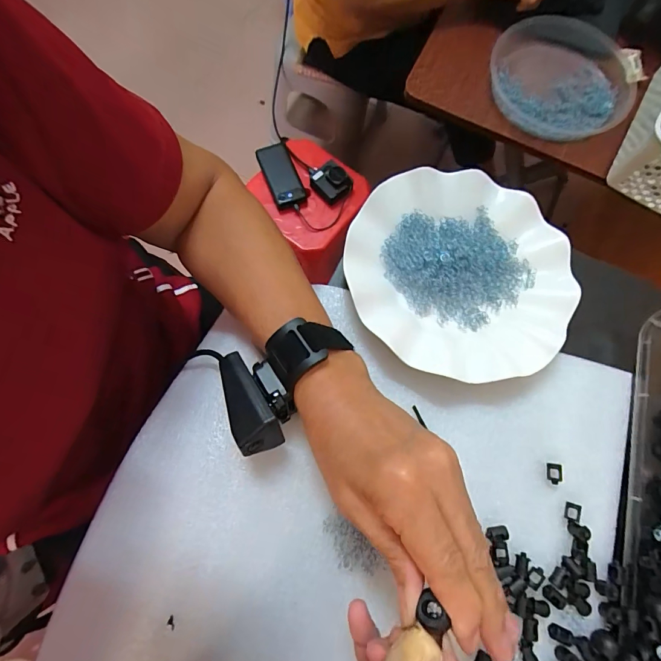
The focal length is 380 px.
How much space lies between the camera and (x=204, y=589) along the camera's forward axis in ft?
0.846

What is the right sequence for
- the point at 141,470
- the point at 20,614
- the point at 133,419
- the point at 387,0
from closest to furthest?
the point at 141,470
the point at 133,419
the point at 20,614
the point at 387,0

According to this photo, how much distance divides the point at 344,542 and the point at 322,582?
0.096 feet

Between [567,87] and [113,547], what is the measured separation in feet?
2.868

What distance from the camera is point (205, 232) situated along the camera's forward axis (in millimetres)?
303

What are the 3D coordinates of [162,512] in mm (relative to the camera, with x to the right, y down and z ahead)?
(-122, 133, 279)

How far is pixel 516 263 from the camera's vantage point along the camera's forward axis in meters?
0.322

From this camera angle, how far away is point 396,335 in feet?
0.960

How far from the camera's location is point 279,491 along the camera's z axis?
0.902 feet

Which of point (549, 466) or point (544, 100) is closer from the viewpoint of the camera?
point (549, 466)

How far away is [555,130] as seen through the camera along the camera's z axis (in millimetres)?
623

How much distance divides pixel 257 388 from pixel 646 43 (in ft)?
3.166

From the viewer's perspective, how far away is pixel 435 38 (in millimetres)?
642

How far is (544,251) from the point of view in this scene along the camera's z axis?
0.324 m

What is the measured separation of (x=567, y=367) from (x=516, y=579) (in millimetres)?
159

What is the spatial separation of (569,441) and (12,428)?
388mm

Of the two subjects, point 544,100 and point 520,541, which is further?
point 544,100

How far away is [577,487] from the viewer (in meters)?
0.285

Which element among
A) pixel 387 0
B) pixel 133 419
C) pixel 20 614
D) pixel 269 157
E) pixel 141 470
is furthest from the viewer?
pixel 269 157

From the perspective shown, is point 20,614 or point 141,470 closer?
point 141,470

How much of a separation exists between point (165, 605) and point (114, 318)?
21.7 centimetres

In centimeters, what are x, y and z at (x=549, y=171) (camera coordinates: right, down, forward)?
(44.4, -32.3, 77.4)

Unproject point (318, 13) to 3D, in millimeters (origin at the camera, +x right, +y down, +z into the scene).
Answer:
(-25, -660, 794)
